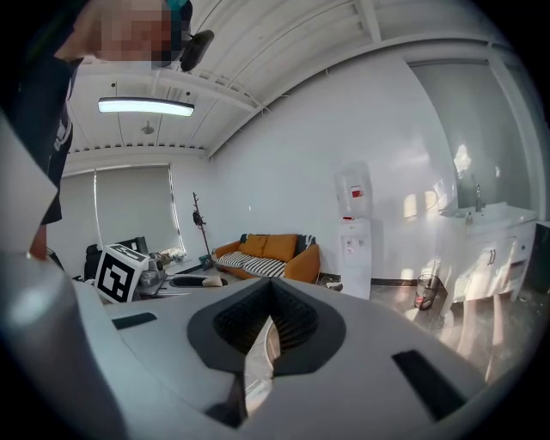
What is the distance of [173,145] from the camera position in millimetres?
2318

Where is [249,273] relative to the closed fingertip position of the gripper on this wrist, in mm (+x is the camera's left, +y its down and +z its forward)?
(298, 717, 1521)

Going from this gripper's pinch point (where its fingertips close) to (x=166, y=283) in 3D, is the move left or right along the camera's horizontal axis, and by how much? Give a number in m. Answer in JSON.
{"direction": "left", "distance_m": 0.153}

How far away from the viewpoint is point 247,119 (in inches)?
75.20

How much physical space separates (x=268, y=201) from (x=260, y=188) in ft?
0.900

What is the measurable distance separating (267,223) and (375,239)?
157.2cm

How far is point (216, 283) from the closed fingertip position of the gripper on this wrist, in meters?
0.131

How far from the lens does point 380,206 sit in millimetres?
1108

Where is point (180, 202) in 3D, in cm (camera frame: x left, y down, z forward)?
(211.9, -31.2, 259.7)

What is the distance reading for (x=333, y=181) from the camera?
4.626 ft

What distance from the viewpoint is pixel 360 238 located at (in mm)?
1030

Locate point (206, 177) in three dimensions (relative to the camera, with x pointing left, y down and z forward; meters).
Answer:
(1.690, -0.991, 3.049)

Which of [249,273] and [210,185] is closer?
[249,273]

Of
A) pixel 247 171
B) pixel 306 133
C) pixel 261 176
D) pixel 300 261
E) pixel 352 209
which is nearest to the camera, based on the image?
pixel 352 209

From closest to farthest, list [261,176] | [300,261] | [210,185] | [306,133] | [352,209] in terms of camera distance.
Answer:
[352,209]
[300,261]
[306,133]
[261,176]
[210,185]

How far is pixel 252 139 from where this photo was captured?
2133mm

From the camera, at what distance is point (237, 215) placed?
2.711 metres

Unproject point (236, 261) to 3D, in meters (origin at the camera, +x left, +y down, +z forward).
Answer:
(0.564, 0.720, 1.938)

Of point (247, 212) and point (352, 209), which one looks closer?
point (352, 209)

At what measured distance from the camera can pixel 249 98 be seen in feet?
5.304

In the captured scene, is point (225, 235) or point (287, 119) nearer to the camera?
point (287, 119)

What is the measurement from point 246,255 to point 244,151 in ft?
6.288

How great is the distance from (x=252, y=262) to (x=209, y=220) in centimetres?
184.6

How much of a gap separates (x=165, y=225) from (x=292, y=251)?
2751 millimetres

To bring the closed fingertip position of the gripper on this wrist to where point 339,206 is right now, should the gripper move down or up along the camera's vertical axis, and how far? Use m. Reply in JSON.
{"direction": "up", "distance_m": 0.147}

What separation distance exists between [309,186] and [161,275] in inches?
65.63

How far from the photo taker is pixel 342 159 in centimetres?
128.7
